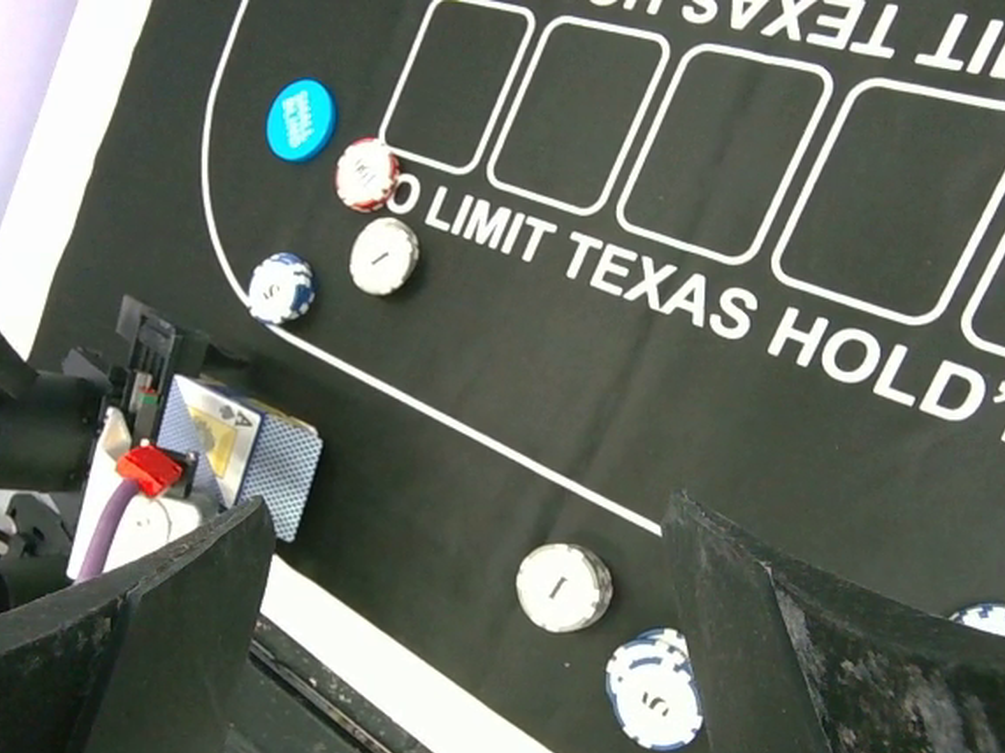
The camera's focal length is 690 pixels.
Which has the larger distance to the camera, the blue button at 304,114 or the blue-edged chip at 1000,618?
The blue button
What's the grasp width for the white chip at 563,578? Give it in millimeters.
44 millimeters
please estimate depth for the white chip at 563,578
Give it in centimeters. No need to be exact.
32 centimeters
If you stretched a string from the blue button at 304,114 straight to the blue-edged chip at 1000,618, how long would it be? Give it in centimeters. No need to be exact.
44 centimeters
